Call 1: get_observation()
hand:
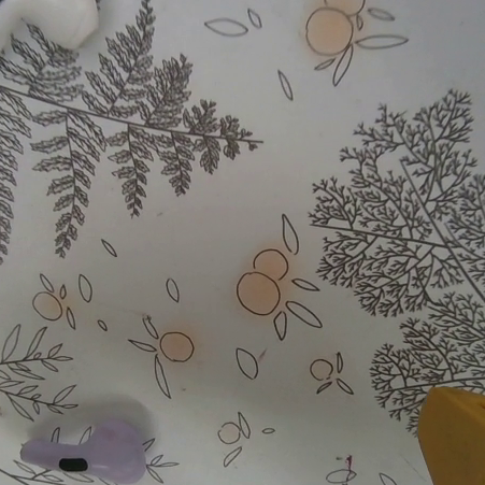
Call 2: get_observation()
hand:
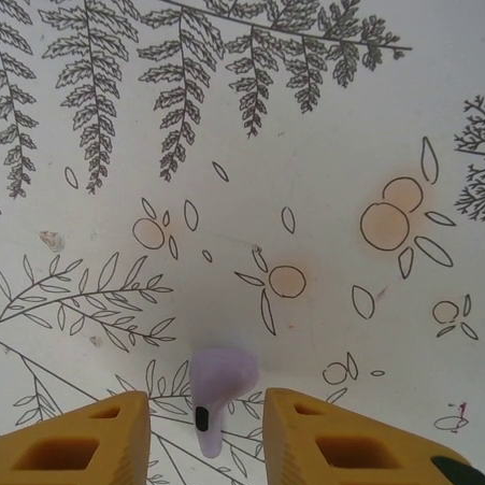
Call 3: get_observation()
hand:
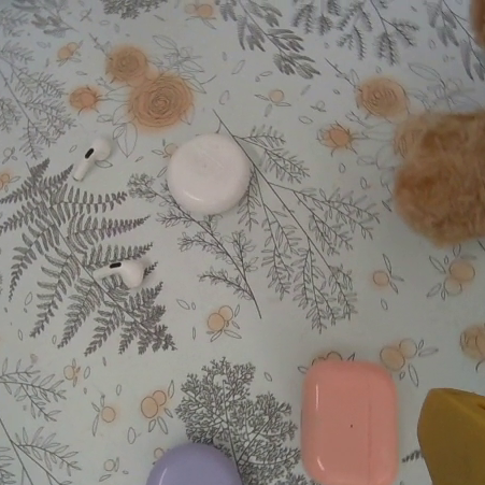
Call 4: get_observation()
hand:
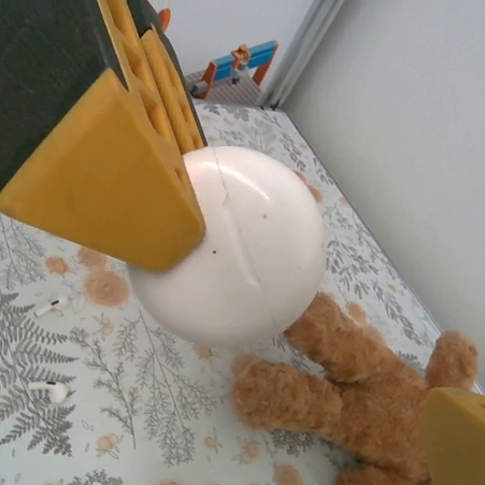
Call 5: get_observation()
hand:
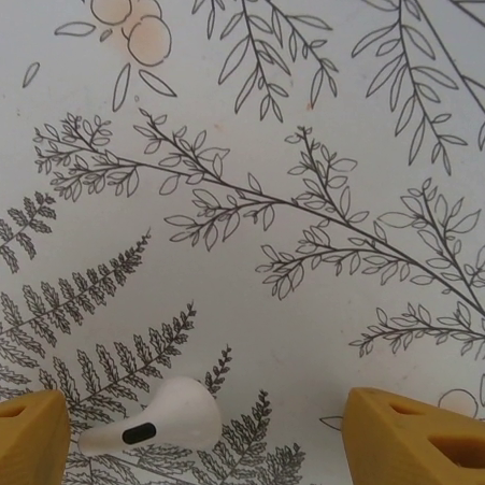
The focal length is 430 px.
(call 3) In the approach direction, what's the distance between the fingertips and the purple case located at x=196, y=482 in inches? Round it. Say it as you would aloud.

Three inches

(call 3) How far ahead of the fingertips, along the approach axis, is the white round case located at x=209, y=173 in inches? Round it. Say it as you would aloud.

Seven inches

